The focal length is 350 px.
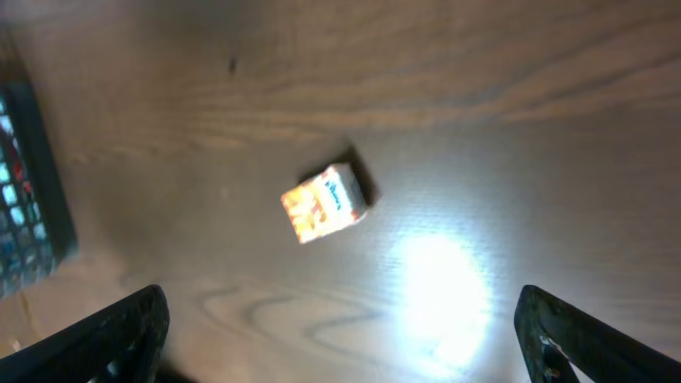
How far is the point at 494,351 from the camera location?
297mm

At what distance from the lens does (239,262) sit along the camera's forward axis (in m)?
0.43

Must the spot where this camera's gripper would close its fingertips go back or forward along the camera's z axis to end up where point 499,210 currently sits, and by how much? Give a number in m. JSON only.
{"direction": "forward", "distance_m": 0.171}

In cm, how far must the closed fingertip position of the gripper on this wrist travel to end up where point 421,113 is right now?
21.7

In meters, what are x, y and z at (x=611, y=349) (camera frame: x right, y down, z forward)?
(0.049, 0.029, 0.061)

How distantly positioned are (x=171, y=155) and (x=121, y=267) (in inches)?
10.76

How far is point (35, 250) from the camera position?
22.69 inches

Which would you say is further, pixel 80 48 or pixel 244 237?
pixel 80 48

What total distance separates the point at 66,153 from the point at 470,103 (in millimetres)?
647

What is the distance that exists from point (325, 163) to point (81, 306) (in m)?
0.70

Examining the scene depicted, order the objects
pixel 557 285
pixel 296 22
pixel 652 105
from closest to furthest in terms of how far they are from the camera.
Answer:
1. pixel 652 105
2. pixel 557 285
3. pixel 296 22

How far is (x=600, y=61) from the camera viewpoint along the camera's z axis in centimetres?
21.5

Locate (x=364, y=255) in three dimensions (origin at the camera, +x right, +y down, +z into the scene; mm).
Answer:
(27, 65, 338)

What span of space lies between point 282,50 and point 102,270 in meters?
0.56

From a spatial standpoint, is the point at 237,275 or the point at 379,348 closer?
the point at 379,348

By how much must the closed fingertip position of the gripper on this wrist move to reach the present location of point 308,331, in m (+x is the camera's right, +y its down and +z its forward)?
(-0.034, 0.131, 0.308)

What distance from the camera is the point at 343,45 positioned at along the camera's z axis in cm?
29.5

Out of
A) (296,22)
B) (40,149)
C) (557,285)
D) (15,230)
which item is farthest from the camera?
(40,149)

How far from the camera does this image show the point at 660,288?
229 mm

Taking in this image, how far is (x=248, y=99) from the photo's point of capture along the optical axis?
1.179ft

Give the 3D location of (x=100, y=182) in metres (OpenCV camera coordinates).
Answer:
(-0.380, -0.012, 0.550)

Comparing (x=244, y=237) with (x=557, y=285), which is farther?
(x=244, y=237)

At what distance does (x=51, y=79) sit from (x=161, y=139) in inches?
10.66

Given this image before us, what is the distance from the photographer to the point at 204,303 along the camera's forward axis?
0.49 metres

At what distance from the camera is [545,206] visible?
0.25 meters

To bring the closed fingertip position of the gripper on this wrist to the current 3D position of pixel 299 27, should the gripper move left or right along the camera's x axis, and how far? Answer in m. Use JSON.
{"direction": "left", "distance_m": 0.034}

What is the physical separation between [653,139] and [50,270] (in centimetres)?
81.3
